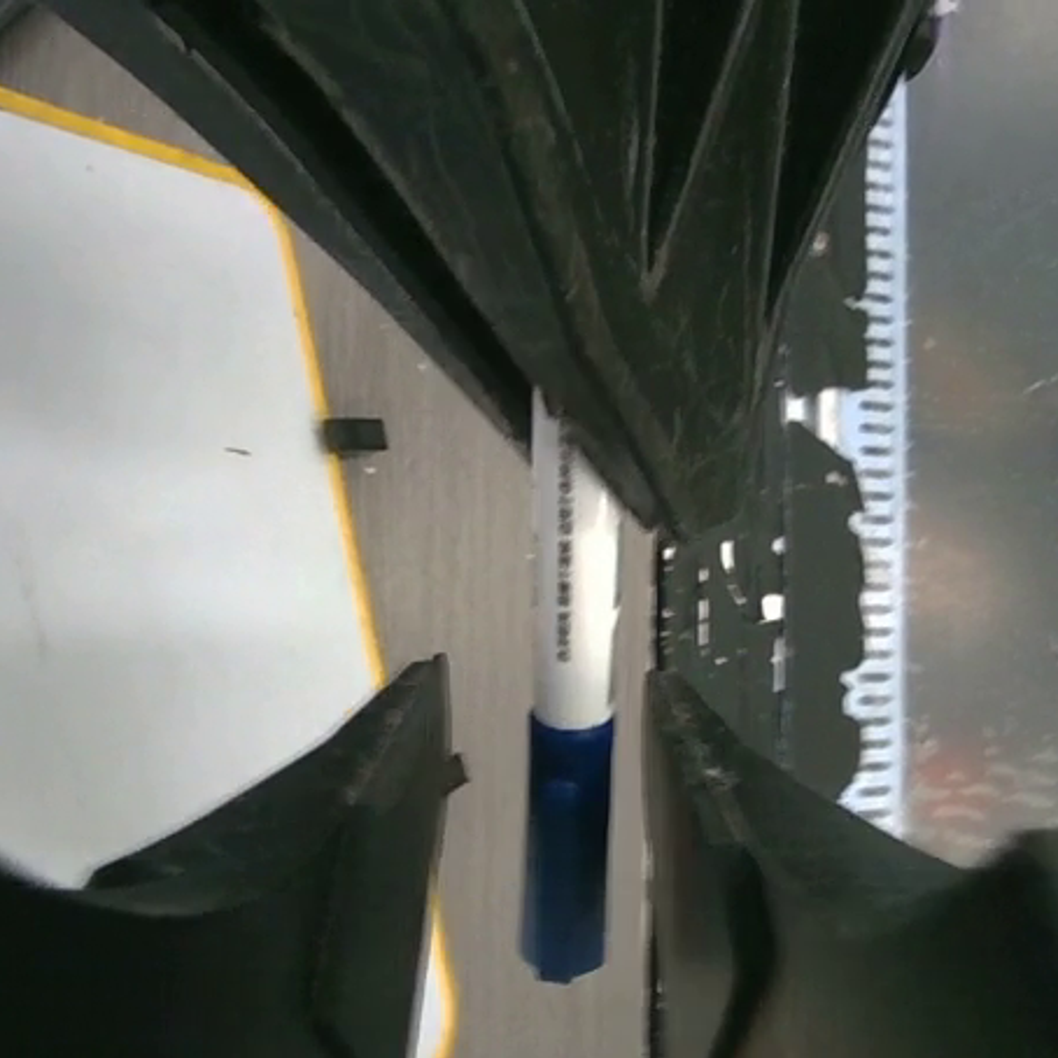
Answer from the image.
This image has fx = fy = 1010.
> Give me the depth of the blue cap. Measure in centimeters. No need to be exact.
The camera is 12 cm from the blue cap.
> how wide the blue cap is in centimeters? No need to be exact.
Somewhere near 1 cm.
